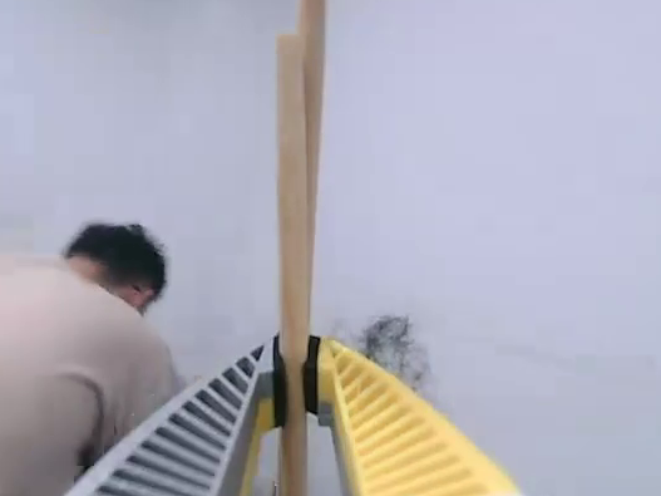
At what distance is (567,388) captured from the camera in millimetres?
762

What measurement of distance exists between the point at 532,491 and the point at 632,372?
0.22m

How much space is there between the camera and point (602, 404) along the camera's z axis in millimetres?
725

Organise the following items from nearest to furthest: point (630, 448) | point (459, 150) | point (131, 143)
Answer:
point (630, 448) → point (459, 150) → point (131, 143)

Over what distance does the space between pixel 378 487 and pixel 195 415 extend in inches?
1.47

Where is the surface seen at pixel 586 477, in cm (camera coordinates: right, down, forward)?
(33.1, 29.7, 72.7)

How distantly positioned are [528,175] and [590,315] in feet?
0.76

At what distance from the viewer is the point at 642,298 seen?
2.319 feet

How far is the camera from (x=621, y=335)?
0.72 meters

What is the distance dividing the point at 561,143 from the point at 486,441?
454mm

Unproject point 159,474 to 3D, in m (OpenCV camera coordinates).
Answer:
(-0.027, 0.035, 0.088)

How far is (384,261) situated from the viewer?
106.3 centimetres

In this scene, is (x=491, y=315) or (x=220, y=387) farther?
(x=491, y=315)

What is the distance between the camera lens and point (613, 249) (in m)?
0.75

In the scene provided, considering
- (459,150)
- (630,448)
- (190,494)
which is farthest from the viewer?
(459,150)

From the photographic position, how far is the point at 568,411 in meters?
0.76

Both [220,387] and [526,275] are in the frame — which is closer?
[220,387]

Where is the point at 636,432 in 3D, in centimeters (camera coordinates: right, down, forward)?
(37.3, 22.5, 68.7)

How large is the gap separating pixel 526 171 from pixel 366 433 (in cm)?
83.4

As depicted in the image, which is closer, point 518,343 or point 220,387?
point 220,387

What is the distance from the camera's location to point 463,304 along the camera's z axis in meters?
0.91

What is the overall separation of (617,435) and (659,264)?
21.9 cm

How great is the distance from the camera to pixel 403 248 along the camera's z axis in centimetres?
103.1
